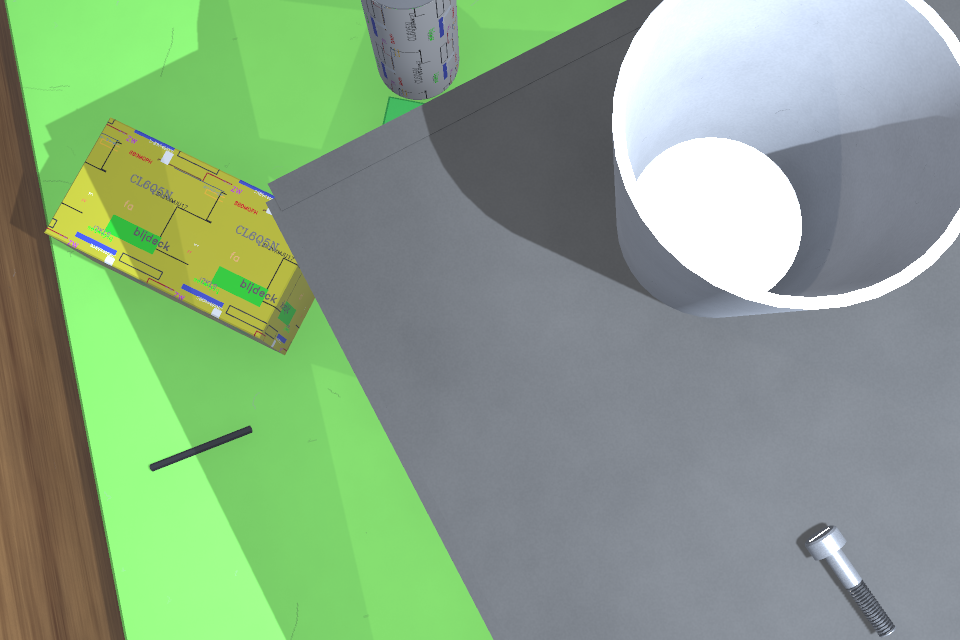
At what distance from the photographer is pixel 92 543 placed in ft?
2.118

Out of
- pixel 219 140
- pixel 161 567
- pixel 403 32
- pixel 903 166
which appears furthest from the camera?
pixel 219 140

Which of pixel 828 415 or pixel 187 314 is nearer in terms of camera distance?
pixel 828 415

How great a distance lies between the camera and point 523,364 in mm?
330

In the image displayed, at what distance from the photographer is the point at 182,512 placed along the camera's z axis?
61.0 centimetres

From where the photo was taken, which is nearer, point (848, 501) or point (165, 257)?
point (848, 501)

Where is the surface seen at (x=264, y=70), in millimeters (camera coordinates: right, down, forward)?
(-140, -162, 656)

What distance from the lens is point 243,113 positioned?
651 mm

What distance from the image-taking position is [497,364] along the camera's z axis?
0.330m

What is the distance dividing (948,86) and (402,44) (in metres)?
0.366

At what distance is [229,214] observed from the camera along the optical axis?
563 millimetres

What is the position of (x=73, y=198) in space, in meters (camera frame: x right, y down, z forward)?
(-0.227, -0.068, 0.564)

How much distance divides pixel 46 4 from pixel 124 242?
0.698ft

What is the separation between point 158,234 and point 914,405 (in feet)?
1.321

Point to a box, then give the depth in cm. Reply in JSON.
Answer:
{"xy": [185, 234], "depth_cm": 56.1}

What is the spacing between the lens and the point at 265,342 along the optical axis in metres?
0.568

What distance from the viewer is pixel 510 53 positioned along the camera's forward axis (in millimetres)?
658

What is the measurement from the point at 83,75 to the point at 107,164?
123mm
